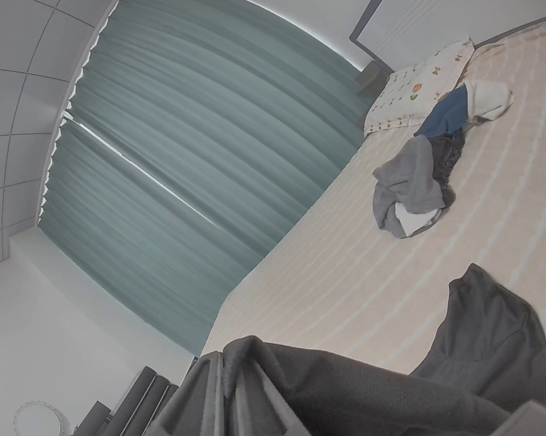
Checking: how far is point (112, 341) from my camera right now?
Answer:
173.0 cm
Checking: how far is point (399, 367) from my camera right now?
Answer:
29.6 cm
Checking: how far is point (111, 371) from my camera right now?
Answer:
161.0 cm
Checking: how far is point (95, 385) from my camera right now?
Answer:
138.1 cm
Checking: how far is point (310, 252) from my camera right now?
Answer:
95.0 cm
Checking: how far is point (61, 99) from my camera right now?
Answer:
140.4 cm
